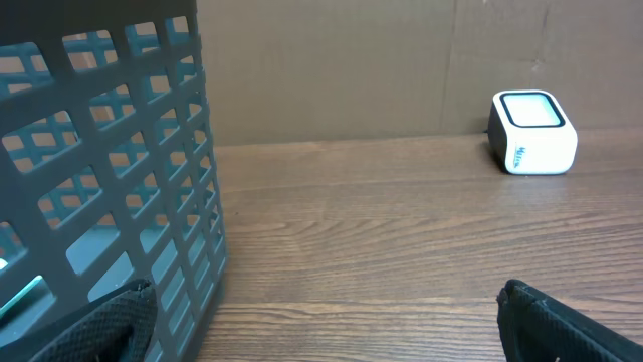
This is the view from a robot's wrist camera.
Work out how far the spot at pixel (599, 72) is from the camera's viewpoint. 54.7 cm.
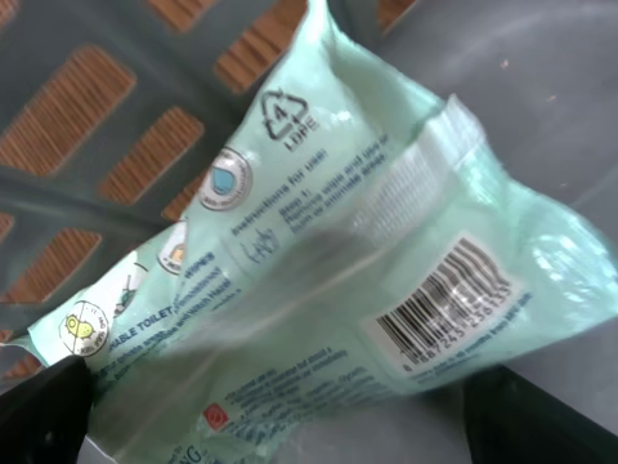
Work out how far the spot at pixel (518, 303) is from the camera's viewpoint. 7.1 cm.
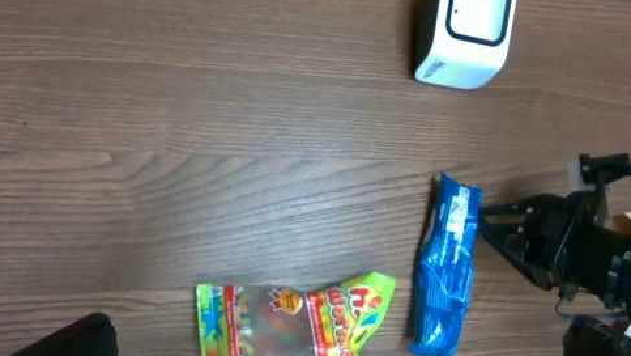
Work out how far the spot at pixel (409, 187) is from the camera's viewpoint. 45.7 cm.
